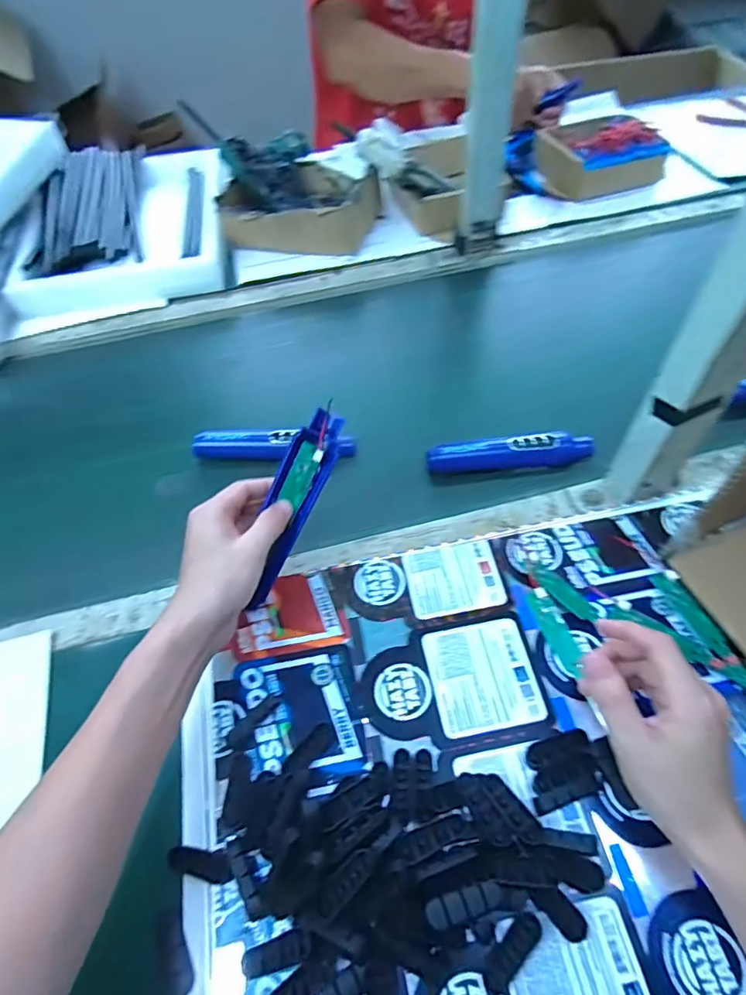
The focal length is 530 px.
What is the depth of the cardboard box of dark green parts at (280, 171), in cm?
82.2
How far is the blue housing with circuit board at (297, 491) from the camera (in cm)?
43.7
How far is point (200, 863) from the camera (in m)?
0.359
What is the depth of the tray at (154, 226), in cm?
82.4
